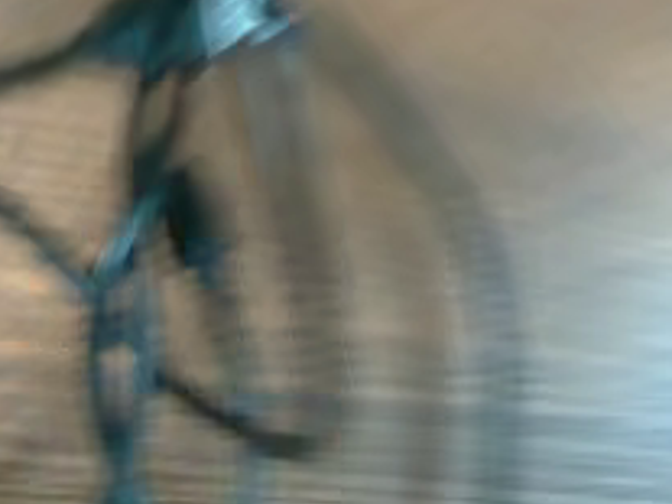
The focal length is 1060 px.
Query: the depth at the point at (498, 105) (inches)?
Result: 7.6 inches
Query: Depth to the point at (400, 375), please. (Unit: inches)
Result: 7.6 inches
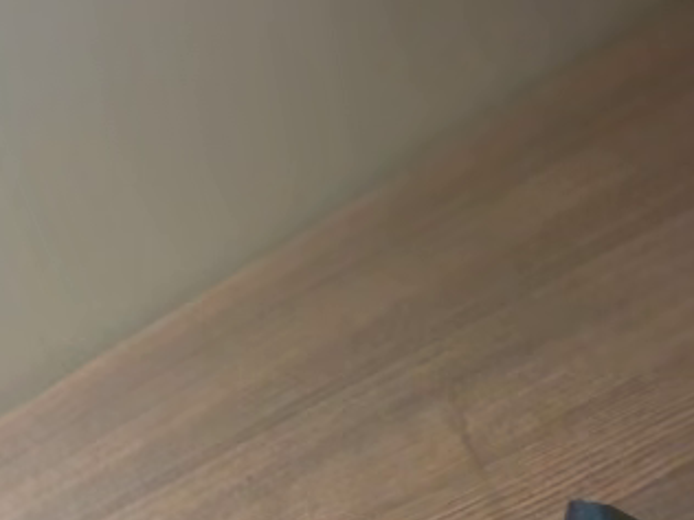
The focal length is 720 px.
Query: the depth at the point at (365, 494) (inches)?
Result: 13.6 inches
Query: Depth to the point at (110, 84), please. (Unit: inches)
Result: 21.7 inches
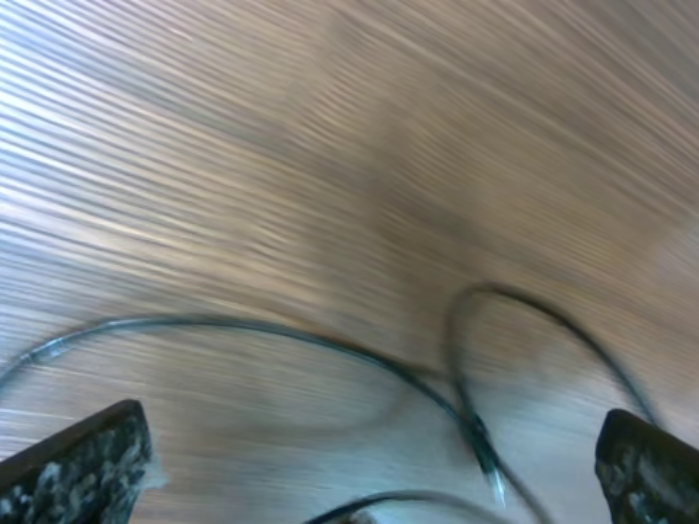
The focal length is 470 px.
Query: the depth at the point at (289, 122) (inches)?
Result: 6.0 inches
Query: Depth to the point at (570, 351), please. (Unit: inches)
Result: 8.3 inches
